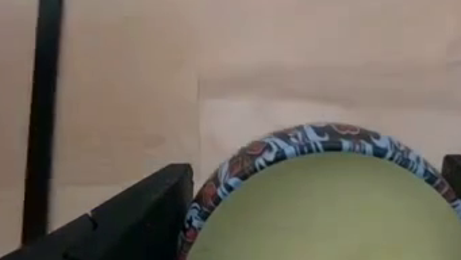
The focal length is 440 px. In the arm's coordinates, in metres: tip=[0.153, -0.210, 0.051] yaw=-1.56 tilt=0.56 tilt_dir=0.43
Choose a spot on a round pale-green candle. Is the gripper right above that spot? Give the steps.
Round pale-green candle: pixel (330, 248)
Spot straight below the gripper: (316, 173)
Offset right in the image ≈ 0.006 m
Offset up in the image ≈ -0.014 m
Image right, in the arm's axes = (cos(yaw), sin(yaw)) = (cos(-1.56), sin(-1.56)) = (0.011, -1.000)
Image up, in the arm's axes = (-sin(yaw), cos(yaw)) = (1.000, 0.011)
Move = offset right × image right + offset up × image up = 0.006 × (0.011, -1.000) + (-0.014) × (1.000, 0.011) = (-0.014, -0.006) m
Target = tip + move = (0.153, -0.210) + (-0.014, -0.006) = (0.139, -0.216) m
Distance to move = √((-0.014)² + (-0.006)²) = 0.015 m
Lined up (within 0.02 m)? 0.015 < 0.02, so yes
